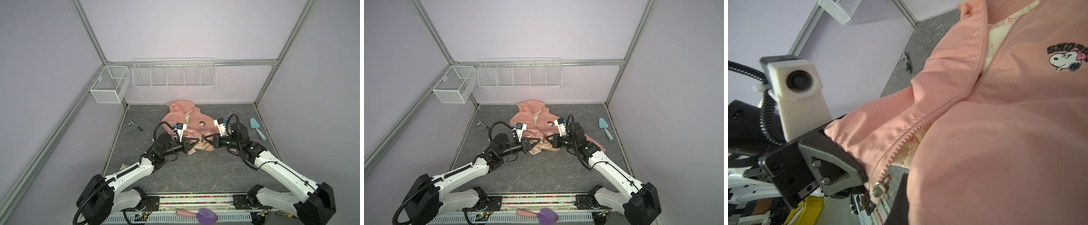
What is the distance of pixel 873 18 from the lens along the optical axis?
0.64 metres

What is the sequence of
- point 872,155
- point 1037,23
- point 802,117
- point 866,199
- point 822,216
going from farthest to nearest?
1. point 822,216
2. point 866,199
3. point 1037,23
4. point 802,117
5. point 872,155

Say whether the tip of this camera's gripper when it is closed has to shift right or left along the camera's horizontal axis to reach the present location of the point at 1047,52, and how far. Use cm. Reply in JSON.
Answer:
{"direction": "right", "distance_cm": 20.0}

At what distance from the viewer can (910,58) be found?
62.2cm

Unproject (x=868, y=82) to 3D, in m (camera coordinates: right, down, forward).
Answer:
(-0.223, -0.132, 0.688)

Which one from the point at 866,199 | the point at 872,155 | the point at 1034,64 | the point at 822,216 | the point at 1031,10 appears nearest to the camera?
the point at 872,155

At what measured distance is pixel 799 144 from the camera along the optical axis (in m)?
0.12

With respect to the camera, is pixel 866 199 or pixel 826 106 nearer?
pixel 826 106

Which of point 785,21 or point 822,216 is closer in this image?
point 785,21

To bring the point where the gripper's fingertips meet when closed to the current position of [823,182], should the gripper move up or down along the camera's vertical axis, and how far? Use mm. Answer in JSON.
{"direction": "down", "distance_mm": 22}

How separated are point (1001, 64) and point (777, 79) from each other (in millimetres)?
291

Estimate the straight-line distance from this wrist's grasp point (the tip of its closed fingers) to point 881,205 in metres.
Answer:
0.40

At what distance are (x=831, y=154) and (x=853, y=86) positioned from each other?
601mm

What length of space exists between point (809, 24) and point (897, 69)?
0.39 meters

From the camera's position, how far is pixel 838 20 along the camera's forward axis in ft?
1.73

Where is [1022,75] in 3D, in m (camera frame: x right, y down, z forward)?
(0.169, -0.047, 0.189)

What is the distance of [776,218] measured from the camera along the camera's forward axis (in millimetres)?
867

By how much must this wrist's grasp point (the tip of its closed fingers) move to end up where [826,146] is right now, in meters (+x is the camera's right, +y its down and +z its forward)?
(-0.076, -0.017, 0.023)

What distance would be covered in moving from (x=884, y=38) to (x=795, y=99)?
0.66 m

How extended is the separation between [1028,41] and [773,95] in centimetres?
34.6

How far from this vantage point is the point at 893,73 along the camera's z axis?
686 mm

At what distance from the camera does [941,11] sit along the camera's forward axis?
60.3cm

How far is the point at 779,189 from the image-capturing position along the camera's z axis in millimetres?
122

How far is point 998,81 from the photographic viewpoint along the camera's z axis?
20.5 cm

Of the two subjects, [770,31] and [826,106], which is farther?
[770,31]

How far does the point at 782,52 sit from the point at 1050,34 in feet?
2.48

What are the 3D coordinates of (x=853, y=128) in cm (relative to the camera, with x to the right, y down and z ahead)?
(-5.9, 1.9, 13.3)
